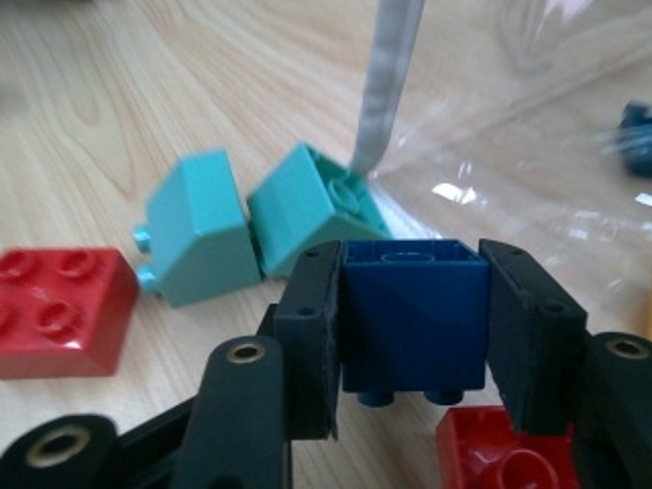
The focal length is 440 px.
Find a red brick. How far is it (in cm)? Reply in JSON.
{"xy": [43, 310], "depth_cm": 11.2}
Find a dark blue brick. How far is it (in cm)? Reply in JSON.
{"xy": [412, 327], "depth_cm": 8.8}
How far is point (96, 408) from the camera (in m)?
0.12
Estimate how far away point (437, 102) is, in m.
0.20
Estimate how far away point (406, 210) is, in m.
0.16
